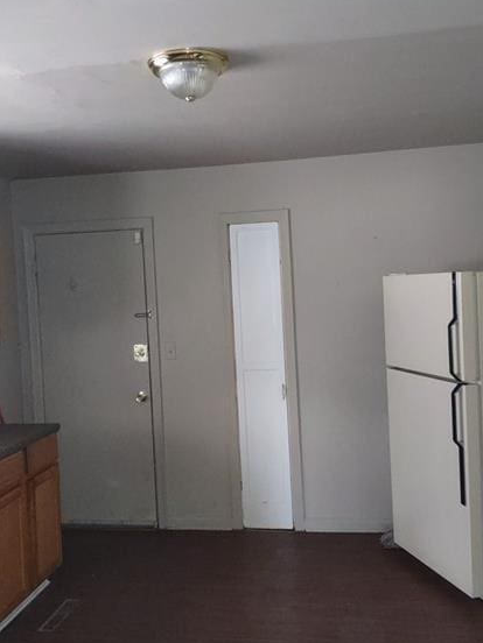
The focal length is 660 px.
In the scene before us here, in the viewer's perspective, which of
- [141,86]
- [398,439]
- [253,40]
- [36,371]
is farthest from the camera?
[36,371]

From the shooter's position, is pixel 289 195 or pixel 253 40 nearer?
pixel 253 40

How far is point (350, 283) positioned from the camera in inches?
158

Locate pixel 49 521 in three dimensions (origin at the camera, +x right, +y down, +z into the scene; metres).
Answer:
(-1.01, 1.05, 3.47)

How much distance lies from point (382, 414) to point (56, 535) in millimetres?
2002

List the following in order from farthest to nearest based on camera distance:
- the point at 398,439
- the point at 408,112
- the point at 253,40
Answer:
1. the point at 398,439
2. the point at 408,112
3. the point at 253,40

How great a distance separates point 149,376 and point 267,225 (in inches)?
48.6

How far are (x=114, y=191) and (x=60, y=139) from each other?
40.6 inches

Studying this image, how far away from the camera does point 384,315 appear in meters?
3.84

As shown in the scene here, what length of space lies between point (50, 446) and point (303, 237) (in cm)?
191

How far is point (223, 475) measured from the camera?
4200 millimetres

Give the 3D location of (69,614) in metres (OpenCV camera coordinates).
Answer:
(-0.83, 1.42, 3.22)

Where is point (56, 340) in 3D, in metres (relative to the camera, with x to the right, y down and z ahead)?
(-1.22, 0.13, 4.34)

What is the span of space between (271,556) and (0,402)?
1.89 metres

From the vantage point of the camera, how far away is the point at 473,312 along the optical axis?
3.01 metres

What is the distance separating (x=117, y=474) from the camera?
431cm

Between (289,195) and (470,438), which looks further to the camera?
(289,195)

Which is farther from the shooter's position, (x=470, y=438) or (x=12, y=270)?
(x=12, y=270)

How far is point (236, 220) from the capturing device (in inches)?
162

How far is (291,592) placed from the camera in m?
3.36

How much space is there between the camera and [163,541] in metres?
4.11

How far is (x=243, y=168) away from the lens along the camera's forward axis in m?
4.07

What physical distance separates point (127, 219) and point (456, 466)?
8.07ft
